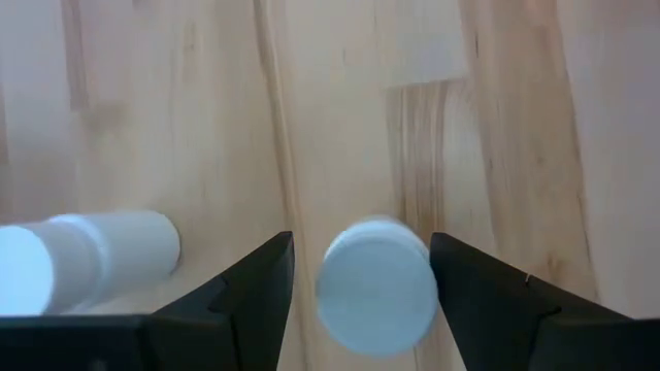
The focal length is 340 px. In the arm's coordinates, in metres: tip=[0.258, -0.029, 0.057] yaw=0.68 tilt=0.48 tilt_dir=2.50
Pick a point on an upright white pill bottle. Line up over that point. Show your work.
Upright white pill bottle: pixel (374, 285)
Spot straight below the gripper: (363, 247)
Offset right in the picture: about 0.003 m
Offset up in the picture: about -0.013 m
Picture right, in the arm's axes = (cos(yaw), sin(yaw)) = (cos(0.68), sin(0.68)) = (0.778, 0.629)
Picture up, in the arm's axes = (-sin(yaw), cos(yaw)) = (-0.629, 0.778)
Move = offset right * picture right + offset up * picture up = 0.003 * (0.778, 0.629) + (-0.013) * (-0.629, 0.778) = (0.011, -0.008) m
New position = tip + move = (0.258, -0.029) + (0.011, -0.008) = (0.269, -0.037) m
Length of the move = sqrt(0.011^2 + (-0.008)^2) = 0.014 m
Lined up before the move (within 0.02 m)? 0.014 < 0.02, so yes
